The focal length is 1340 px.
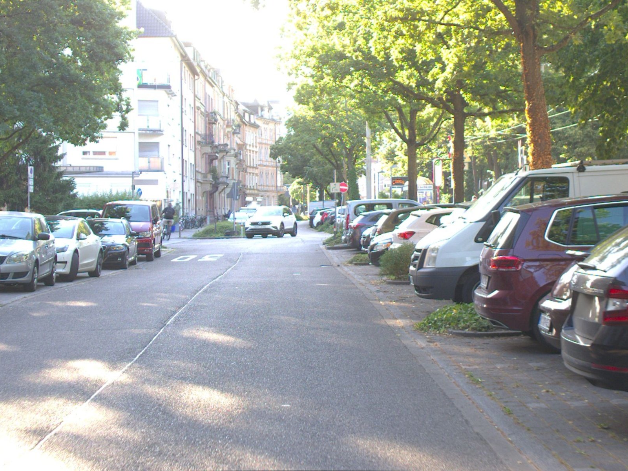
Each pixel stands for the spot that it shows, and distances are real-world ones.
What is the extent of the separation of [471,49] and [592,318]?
21.9 m

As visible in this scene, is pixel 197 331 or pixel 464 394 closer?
pixel 464 394

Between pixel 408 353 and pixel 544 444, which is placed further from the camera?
pixel 408 353

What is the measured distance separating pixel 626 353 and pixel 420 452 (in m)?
1.43

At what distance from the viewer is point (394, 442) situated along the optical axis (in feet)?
29.0

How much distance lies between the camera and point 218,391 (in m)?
11.2

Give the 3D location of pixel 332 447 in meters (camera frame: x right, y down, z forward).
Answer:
(0.12, 1.37, 8.74)

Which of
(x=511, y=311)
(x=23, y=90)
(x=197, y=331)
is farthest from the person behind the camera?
(x=23, y=90)

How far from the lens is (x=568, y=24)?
1139 inches

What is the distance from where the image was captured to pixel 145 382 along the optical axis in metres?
11.6

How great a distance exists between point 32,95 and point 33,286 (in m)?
13.1

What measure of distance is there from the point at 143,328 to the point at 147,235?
26.6 meters

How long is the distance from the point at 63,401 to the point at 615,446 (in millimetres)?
4302

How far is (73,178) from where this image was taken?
237 ft

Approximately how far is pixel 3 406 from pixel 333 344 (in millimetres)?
5363

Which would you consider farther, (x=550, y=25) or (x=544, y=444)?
(x=550, y=25)

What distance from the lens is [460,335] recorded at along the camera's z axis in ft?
51.5

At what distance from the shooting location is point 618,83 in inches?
1338

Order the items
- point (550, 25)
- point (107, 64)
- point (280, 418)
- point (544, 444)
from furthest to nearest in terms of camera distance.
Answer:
point (107, 64) > point (550, 25) > point (280, 418) > point (544, 444)

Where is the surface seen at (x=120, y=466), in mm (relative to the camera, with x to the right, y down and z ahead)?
(-1134, 1342, 7858)

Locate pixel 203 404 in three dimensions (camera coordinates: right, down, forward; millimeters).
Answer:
(-858, 1305, 10450)

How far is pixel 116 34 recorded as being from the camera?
146 ft

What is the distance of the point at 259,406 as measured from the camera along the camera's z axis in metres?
10.4
